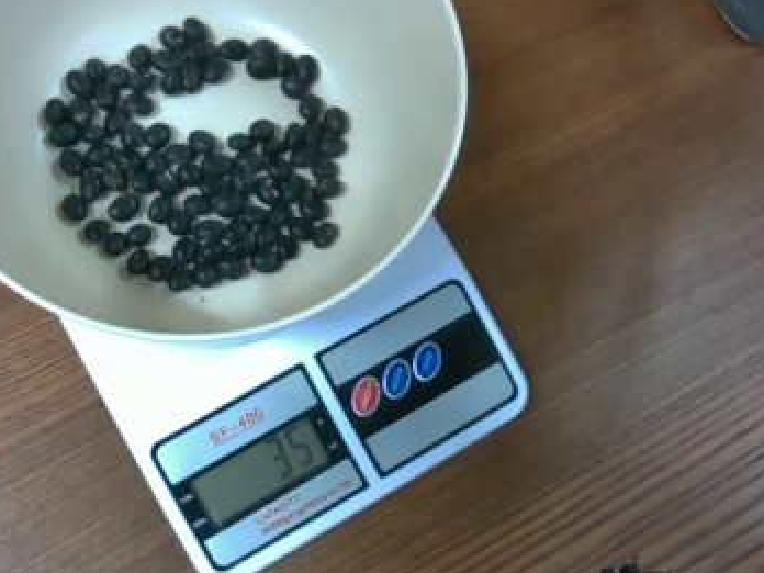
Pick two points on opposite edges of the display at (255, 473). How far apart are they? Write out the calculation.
Physical span ≈ 5.1 cm
Edges: (202, 504), (316, 439)
Apparent span = √((316 − 202)² + (504 − 439)²) = 131 px
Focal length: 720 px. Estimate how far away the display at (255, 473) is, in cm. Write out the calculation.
Distance = focal length × physical span ÷ apparent span = 720 × 5.1 ÷ 131 = 28.0 cm
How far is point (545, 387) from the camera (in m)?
0.311
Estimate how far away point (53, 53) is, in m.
0.266
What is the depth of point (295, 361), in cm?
28.1
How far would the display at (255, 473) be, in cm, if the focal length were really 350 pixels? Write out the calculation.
Distance = focal length × physical span ÷ apparent span = 350 × 5.1 ÷ 131 = 13.6 cm
